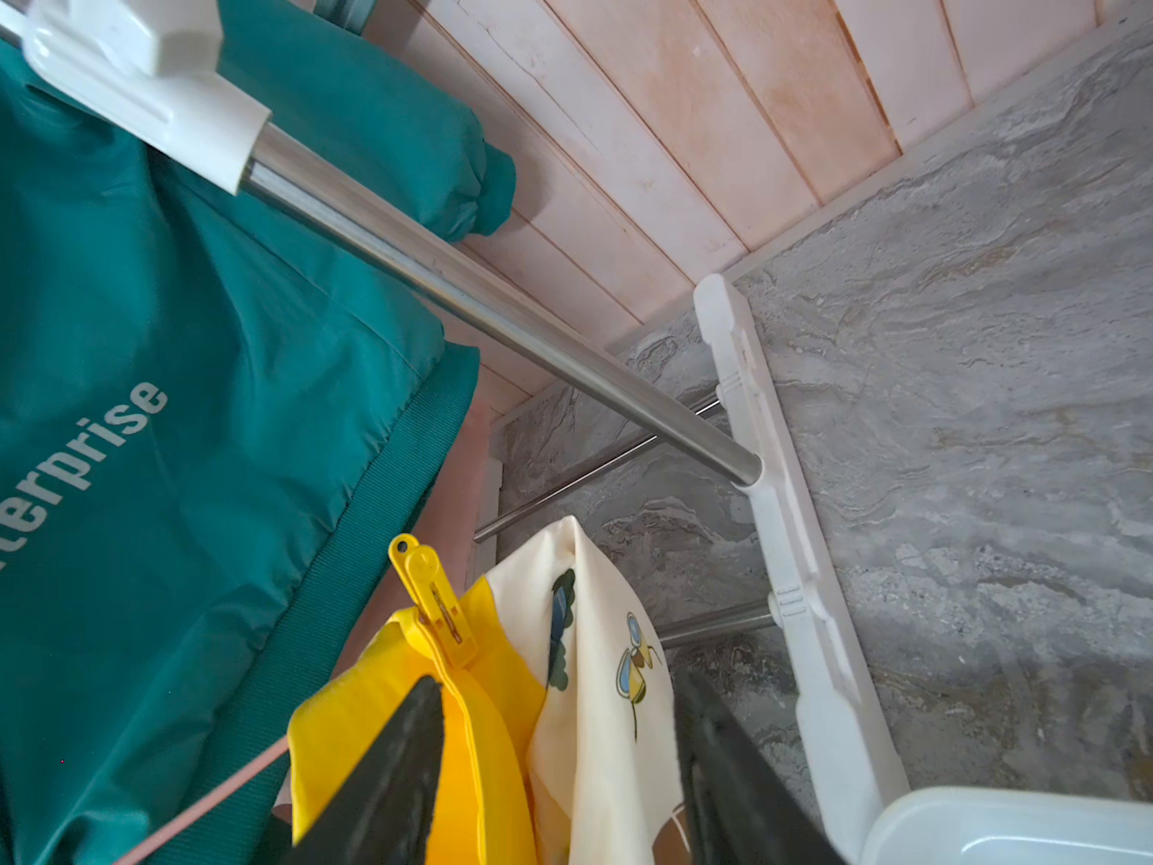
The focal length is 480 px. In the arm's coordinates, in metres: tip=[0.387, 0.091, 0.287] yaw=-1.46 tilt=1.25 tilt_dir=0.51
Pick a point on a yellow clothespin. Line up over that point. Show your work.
Yellow clothespin: pixel (416, 563)
Where the gripper would land: (968, 756)
Gap right in the picture ≈ -0.093 m
Gap up in the picture ≈ 0.053 m
Picture right, in the arm's axes = (cos(yaw), sin(yaw)) = (cos(-1.46), sin(-1.46)) = (0.111, -0.994)
Picture up, in the arm's axes = (-sin(yaw), cos(yaw)) = (0.994, 0.111)
Move = gap right * picture right + gap up * picture up = -0.093 * (0.111, -0.994) + 0.053 * (0.994, 0.111) = (0.042, 0.098) m
Goal = tip + move = (0.387, 0.091) + (0.042, 0.098) = (0.429, 0.189) m
Distance to move = sqrt(0.042^2 + 0.098^2) = 0.107 m
Lined up already (within 0.02 m)? 0.107 >= 0.02, so no
